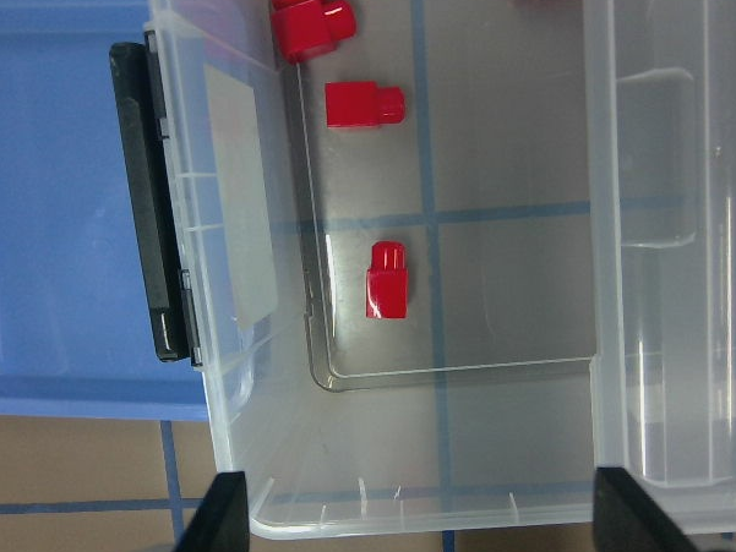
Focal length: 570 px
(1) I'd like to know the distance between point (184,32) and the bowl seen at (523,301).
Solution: not in the image
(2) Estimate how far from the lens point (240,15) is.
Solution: about 37.0 cm
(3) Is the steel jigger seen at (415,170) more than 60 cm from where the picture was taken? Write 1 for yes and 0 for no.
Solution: no steel jigger visible
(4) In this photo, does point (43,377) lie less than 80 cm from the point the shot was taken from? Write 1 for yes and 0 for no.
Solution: 1
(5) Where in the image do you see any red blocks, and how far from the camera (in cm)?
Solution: (388,279), 43.1 cm
